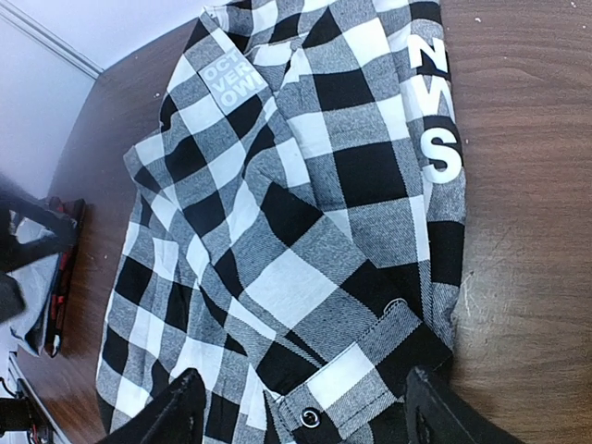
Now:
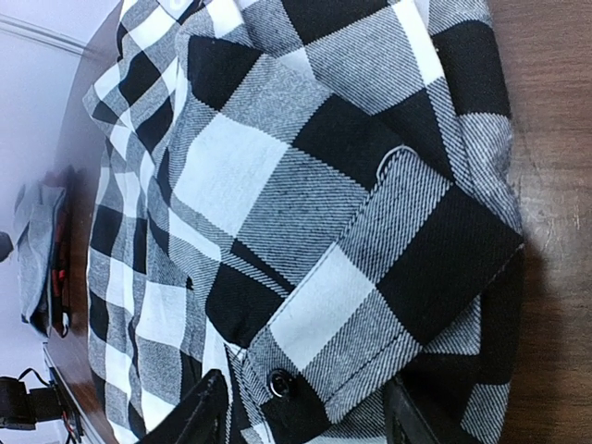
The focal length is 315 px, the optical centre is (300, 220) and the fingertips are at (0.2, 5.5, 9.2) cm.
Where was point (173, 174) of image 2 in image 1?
[244, 277]
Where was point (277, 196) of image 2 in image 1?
[325, 312]
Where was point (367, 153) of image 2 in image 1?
[380, 296]
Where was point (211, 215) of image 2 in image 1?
[276, 313]
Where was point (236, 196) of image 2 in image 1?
[298, 307]
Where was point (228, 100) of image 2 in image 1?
[296, 241]
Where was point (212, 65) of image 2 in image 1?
[287, 211]
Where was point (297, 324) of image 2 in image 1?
[326, 383]
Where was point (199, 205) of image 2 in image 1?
[268, 306]
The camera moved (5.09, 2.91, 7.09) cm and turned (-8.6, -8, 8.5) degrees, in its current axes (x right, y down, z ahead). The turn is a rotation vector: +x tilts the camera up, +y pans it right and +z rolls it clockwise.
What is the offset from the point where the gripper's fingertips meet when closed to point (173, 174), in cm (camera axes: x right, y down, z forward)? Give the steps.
Match in image 1: (244, 277)
Lens distortion: small
Corrected for the turn = (244, 277) rotated by (8.6, 8, -8.5) degrees = (294, 233)
Shift in x = 294 − 173 = 121 px
Pixels from centre = 294 − 300 = -6 px
Depth = (focal length × move right − pixels from centre × move ahead) / shift = (315 × 5.09 − (-6) × 7.09) / 121 = (1603.35 − (-42.54)) / 121 = 1645.89 / 121 = 13.6 cm
Right of the camera ≈ -5.9 cm
Down from the camera ≈ -2.1 cm
From the fingertips = (right, down, depth) − fingertips = (-5.9, -2.1, 13.6) − (0.2, 5.5, 9.2) = (-6.1, -7.6, 4.4) cm
Between the fingers? no
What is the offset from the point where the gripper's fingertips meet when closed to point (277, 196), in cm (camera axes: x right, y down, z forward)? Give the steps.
Match in image 1: (325, 312)
Lens distortion: small
Corrected for the turn = (325, 312) rotated by (8.6, 8, -8.5) degrees = (378, 256)
Shift in x = 378 − 277 = 101 px
Pixels from centre = 378 − 300 = 78 px
Depth = (focal length × move right − pixels from centre × move ahead) / shift = (315 × 5.09 − 78 × 7.09) / 101 = (1603.35 − 553.02) / 101 = 1050.33 / 101 = 10.4 cm
Right of the camera = (x − centre x) × depth / focal length = (277 − 300) × 10.4 / 315 = -0.8 cm
Down from the camera = (y − centre y) × depth / focal length = (196 − 220) × 10.4 / 315 = -0.8 cm
From the fingertips = (right, down, depth) − fingertips = (-0.8, -0.8, 10.4) − (0.2, 5.5, 9.2) = (-1.0, -6.3, 1.2) cm
Between the fingers? no
